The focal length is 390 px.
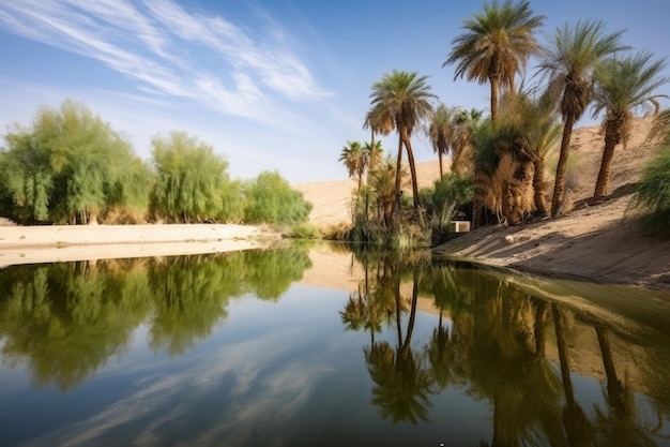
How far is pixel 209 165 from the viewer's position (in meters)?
45.0

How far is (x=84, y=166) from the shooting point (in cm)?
3219

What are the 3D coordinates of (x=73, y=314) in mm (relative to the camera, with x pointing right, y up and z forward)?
(-5551, -1930, 8227)

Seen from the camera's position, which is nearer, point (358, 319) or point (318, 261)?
point (358, 319)

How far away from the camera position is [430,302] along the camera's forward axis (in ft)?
32.5

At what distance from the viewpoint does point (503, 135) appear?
901 inches

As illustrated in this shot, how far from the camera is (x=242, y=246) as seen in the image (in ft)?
122

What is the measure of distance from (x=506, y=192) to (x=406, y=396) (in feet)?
71.2

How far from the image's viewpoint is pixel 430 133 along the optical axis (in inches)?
1465

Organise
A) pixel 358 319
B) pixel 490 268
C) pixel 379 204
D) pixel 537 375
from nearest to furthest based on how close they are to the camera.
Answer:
pixel 537 375 → pixel 358 319 → pixel 490 268 → pixel 379 204

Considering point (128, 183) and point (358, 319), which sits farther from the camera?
point (128, 183)

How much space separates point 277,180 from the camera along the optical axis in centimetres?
5794

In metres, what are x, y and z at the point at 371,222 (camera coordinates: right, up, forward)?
(3.57, 0.10, 37.47)

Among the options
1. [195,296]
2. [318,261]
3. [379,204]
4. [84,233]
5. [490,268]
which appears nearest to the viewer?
[195,296]

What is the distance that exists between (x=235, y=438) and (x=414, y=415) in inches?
70.3

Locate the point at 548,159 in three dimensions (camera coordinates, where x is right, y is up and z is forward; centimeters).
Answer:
(1271, 382, 2308)

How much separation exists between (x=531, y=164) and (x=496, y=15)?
987 centimetres

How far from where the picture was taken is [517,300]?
9.66 metres

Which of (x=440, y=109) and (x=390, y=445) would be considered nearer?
(x=390, y=445)

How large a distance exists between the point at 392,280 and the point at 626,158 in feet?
103

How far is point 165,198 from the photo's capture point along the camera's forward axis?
42281 millimetres

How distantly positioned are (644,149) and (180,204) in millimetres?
45145

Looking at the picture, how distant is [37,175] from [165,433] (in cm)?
3604
